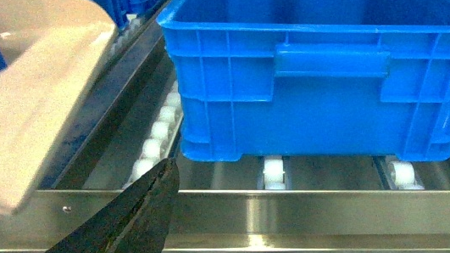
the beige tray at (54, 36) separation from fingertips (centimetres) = 29.3
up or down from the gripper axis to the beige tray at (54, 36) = down
